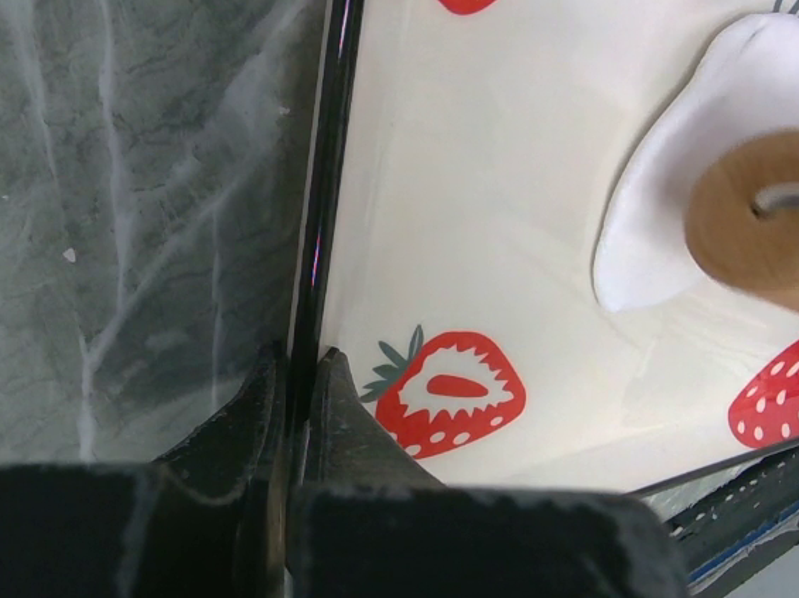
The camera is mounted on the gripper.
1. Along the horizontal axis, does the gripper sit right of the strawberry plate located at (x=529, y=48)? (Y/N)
N
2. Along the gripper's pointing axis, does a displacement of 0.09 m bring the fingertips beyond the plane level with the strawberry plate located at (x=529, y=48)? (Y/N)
Y
